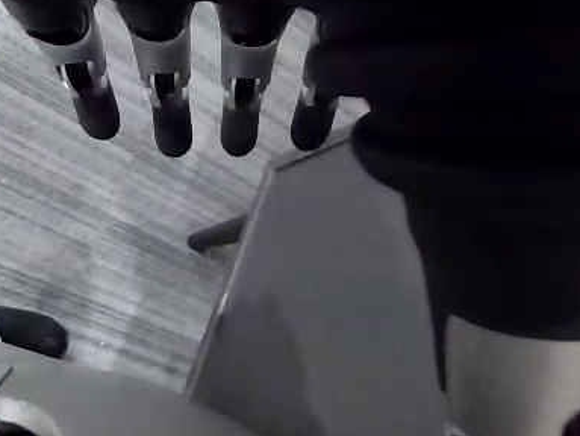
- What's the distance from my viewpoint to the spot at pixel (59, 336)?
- 545mm
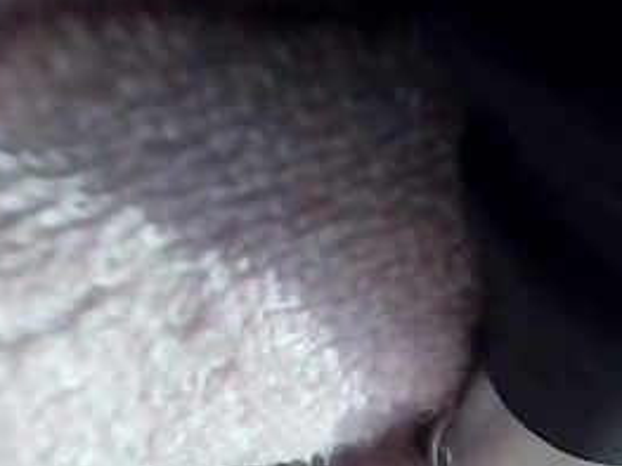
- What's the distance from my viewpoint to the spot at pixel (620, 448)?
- 64mm
